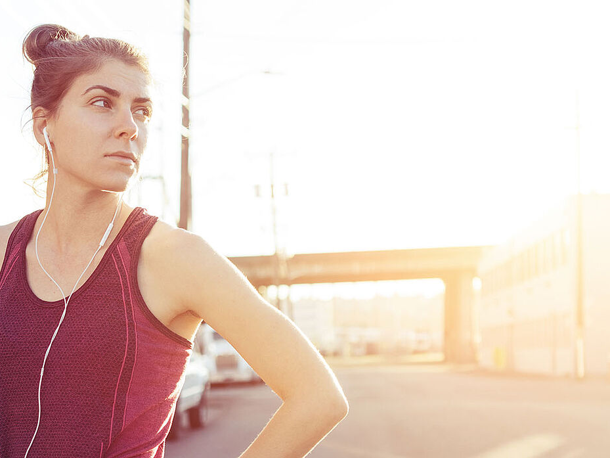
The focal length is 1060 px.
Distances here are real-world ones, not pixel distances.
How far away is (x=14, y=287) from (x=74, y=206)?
21 cm

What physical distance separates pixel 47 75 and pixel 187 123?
1751 cm

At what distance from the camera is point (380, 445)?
14.2 metres

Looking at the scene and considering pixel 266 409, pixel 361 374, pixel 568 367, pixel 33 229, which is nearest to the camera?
pixel 33 229

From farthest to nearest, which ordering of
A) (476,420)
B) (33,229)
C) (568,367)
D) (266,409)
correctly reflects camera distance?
(568,367) > (266,409) > (476,420) > (33,229)

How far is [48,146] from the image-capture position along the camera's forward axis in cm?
231

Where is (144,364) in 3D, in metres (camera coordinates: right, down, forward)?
(-0.30, 0.25, 2.01)

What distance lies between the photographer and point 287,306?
77095mm

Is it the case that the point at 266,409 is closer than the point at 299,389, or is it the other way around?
the point at 299,389

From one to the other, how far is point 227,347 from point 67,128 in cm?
4013

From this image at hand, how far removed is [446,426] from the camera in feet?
55.2

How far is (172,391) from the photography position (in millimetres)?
2104

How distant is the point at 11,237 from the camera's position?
239 centimetres

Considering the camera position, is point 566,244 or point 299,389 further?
point 566,244

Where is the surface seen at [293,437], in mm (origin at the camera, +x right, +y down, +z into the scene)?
(-21, 381, 1943)

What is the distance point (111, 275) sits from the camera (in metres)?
2.05

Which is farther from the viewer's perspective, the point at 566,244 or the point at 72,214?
the point at 566,244

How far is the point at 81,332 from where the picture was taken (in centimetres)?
202

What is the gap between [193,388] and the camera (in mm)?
16651

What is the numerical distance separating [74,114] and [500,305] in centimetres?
6971

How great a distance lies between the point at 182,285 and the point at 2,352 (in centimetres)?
41

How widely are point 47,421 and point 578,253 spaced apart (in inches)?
1468

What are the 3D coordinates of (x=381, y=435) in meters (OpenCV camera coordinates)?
(1.12, 3.03, 15.59)
